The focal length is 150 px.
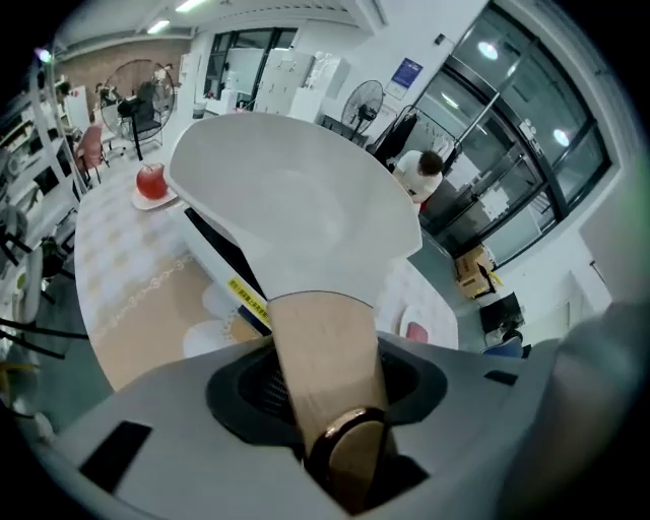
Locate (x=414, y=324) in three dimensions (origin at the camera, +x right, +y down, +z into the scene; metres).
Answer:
(0.229, 0.167, 0.346)

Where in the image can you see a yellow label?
(235, 286)

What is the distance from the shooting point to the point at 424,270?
7.130 feet

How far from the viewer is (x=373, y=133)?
6.928ft

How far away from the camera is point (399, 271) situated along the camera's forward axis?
45.2 centimetres

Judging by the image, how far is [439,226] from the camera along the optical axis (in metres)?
2.82

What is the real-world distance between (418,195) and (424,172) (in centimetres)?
31.9

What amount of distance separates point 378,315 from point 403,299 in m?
0.12

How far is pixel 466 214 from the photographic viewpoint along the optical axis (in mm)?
2386

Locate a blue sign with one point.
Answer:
(406, 72)

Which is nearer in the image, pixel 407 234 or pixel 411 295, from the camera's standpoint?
pixel 407 234

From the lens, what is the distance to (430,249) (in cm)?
261.7

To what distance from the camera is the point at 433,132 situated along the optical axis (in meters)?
1.69

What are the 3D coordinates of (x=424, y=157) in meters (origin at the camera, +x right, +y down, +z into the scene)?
(0.910, -0.942, 1.126)

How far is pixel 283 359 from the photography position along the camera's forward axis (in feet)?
0.37

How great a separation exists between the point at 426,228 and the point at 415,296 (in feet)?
10.82

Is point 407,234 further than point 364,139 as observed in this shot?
No

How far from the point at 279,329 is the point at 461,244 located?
4058mm

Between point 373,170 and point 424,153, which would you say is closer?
point 373,170
